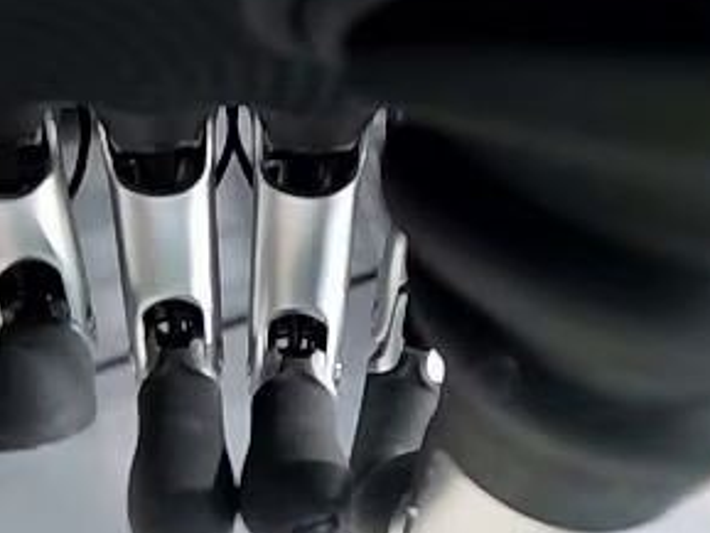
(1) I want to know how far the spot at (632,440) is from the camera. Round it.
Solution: 0.07 metres
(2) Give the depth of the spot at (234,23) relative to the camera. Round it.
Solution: 0.07 metres
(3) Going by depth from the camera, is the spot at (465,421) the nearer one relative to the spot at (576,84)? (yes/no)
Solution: No
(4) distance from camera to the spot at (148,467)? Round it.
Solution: 0.13 metres
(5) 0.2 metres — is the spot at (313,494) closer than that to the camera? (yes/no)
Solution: Yes
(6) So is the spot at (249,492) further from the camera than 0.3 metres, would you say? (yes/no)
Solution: No
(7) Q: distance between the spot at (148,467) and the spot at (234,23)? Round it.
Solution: 0.09 metres
